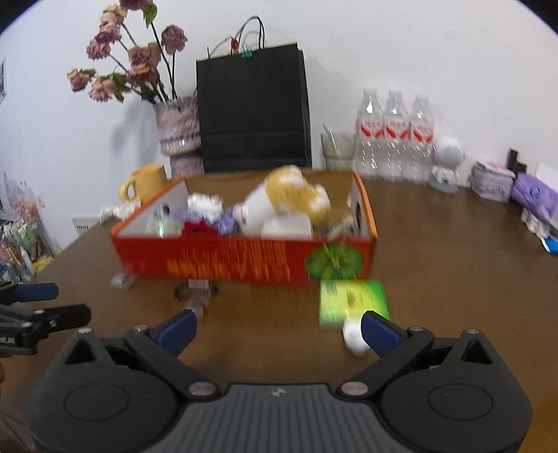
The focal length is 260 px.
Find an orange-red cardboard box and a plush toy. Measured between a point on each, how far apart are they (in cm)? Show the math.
Orange-red cardboard box: pixel (237, 258), depth: about 27.7 cm
Plush toy: pixel (283, 192), depth: about 33.3 cm
Offset across the image: about 9.9 cm
Depth offset = 33.3 - 27.7 = 5.6 cm
Distance = sqrt(offset across the image^2 + depth offset^2) = sqrt(9.9^2 + 5.6^2) = 11.4 cm
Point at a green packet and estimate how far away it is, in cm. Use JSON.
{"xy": [344, 299], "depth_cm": 24.5}
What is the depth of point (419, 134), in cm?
49.5
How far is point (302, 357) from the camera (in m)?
0.217
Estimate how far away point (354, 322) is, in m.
0.224
